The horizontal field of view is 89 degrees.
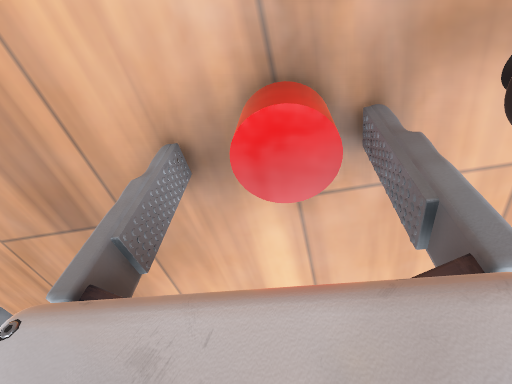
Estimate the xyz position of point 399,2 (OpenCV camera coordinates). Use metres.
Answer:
(0.056, -0.075, 0.103)

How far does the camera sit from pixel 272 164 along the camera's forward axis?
10.5cm

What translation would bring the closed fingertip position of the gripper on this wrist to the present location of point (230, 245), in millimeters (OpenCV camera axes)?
(-26, 66, 50)

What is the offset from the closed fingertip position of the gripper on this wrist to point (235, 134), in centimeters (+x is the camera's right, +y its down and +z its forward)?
(-1.4, 0.5, -4.5)

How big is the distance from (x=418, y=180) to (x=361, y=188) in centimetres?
7.8

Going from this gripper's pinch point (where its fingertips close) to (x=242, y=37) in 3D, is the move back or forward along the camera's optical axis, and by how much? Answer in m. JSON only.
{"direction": "back", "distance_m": 0.029}

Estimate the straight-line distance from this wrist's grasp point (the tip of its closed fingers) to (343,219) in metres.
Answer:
0.07

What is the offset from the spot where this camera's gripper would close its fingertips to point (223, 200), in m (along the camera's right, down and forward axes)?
(-0.028, 0.032, 0.026)

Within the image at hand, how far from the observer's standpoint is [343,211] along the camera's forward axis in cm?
16.7

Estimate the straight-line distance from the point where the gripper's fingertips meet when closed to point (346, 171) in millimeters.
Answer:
48

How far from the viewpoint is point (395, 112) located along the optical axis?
0.421 feet

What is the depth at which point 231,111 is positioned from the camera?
0.13 m

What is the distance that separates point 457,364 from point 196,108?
0.13m

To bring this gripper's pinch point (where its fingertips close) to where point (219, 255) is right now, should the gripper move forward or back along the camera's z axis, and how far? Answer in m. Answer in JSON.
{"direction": "forward", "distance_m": 0.058}

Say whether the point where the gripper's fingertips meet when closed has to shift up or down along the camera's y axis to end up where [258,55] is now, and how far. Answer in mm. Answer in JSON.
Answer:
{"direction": "up", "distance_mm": 35}

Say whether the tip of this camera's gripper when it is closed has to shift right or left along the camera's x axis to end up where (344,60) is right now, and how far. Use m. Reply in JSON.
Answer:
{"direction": "right", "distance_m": 0.033}

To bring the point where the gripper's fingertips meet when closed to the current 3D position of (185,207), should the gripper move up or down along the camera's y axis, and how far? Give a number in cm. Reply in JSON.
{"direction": "down", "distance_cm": 3.7}

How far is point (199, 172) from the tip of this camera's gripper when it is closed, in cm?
4.6

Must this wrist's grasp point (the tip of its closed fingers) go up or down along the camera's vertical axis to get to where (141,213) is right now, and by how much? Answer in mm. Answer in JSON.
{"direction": "down", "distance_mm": 35}

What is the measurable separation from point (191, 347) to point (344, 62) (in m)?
0.12
